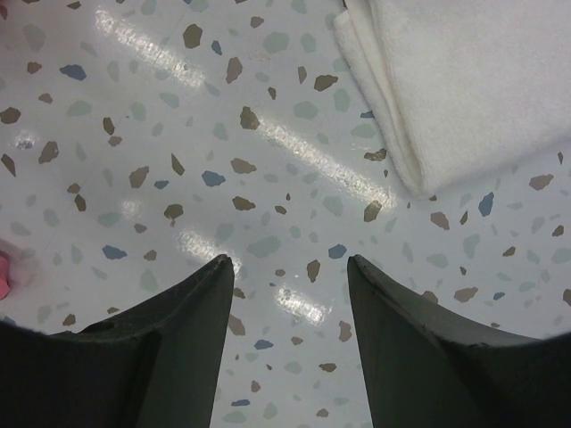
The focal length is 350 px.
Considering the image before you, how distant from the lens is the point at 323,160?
29.3 cm

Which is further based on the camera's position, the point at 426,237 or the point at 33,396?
the point at 426,237

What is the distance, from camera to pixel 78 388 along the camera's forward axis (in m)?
0.049

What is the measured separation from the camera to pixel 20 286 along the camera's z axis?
0.287 meters

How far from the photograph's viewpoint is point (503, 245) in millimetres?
312

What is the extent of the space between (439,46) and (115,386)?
295mm

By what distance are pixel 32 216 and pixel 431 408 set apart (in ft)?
1.060

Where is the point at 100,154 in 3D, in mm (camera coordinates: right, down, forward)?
(-155, -52, 280)

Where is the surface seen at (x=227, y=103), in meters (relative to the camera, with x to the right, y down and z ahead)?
(-0.052, -0.093, 0.283)

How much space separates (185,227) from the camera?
291 millimetres

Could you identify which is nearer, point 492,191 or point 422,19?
point 422,19

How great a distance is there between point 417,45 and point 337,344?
253mm

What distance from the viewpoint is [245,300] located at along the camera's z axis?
0.301 meters

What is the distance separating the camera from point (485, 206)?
30.7 centimetres

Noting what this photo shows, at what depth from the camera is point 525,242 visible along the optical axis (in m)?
0.313

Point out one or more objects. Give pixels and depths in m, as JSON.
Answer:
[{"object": "folded white cloth", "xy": [464, 80], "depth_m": 0.262}]

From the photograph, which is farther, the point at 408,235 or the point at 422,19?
the point at 408,235

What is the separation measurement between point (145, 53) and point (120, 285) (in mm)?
189
